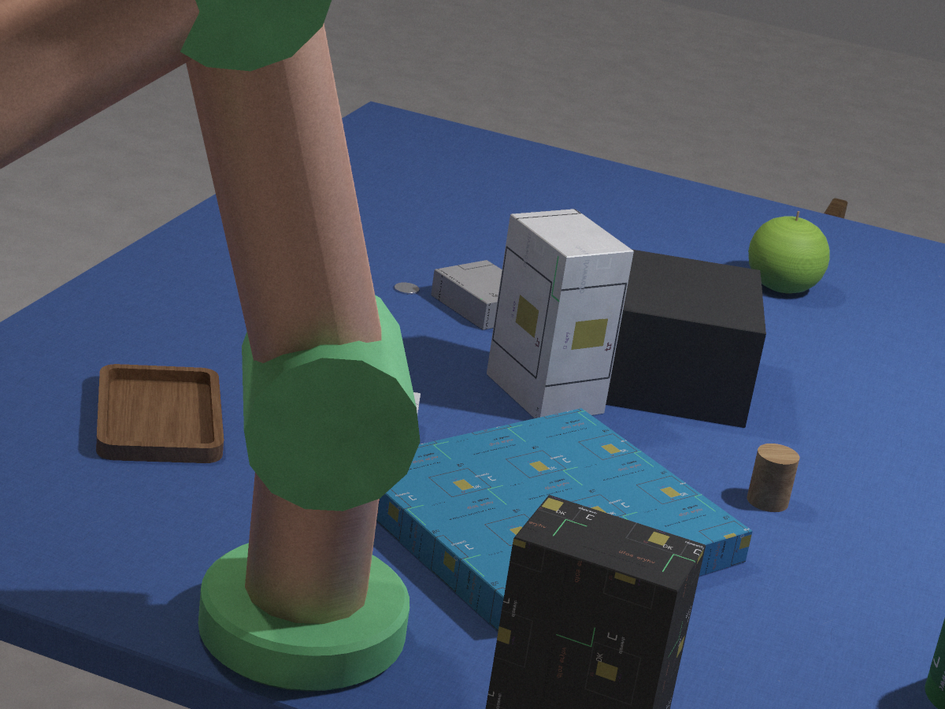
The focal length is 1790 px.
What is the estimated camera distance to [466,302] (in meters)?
1.71

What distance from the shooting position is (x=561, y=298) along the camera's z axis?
4.899 ft

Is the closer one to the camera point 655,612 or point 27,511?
point 655,612

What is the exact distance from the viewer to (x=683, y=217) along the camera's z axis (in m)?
2.05

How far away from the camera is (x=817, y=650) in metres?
1.28

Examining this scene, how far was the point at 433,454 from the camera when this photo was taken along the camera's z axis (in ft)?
4.62

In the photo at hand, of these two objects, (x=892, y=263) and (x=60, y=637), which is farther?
(x=892, y=263)

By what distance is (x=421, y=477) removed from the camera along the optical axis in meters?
1.37

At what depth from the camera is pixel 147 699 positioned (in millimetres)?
2272

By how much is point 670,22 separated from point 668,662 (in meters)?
4.81

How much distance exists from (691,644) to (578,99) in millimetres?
3662

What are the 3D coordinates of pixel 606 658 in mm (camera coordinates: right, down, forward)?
(80, 181, 1063)

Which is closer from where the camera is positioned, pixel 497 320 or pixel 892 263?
pixel 497 320

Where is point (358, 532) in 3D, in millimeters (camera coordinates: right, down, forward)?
(-74, 115, 1155)

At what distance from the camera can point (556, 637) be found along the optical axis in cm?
107.1

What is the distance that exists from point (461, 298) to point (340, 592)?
0.59 meters

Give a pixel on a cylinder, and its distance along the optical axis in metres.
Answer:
(772, 477), 1.444 metres

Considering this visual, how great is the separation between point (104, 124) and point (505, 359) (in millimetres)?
2779
